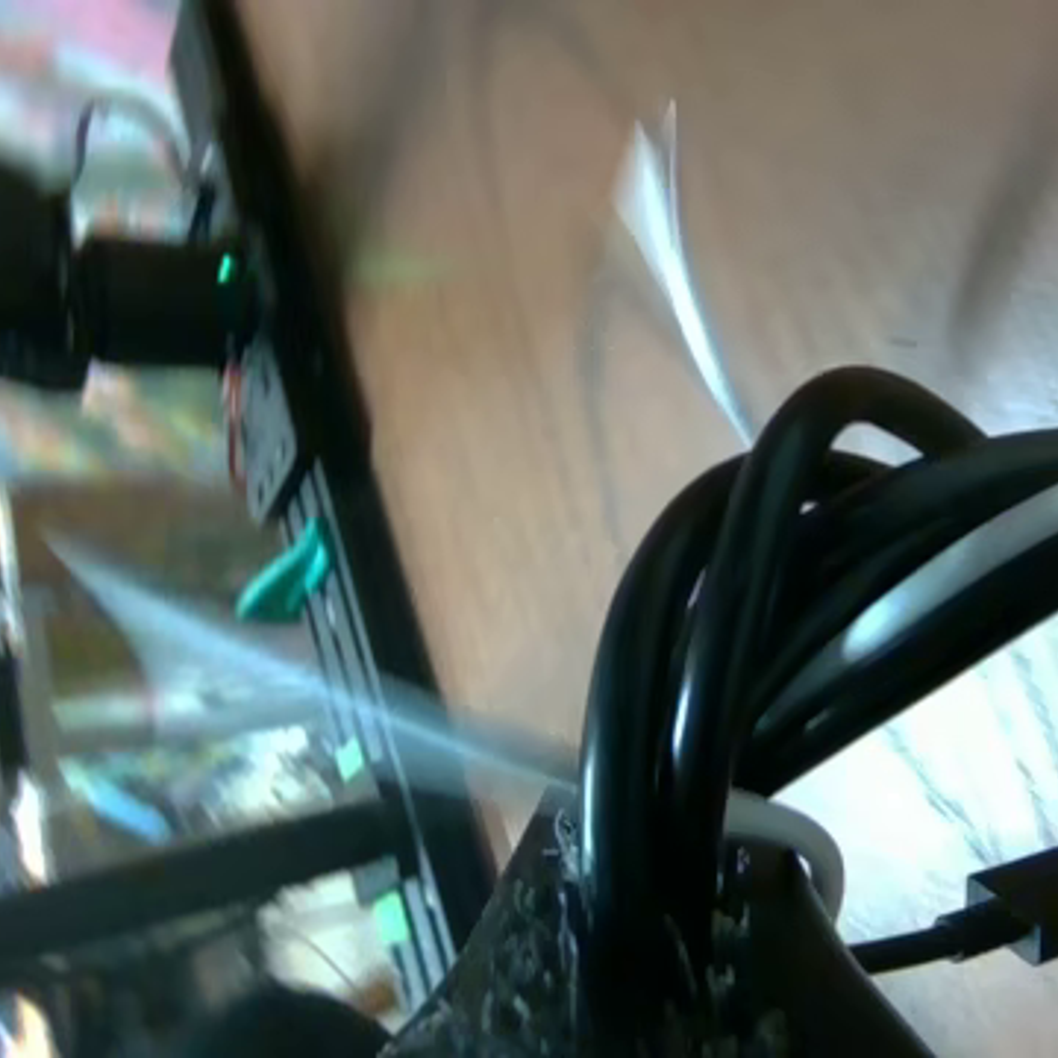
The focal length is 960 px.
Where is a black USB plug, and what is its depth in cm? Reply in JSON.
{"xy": [1056, 900], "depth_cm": 13.0}
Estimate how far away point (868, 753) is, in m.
0.205
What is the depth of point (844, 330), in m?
0.203
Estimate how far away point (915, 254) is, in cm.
18.8
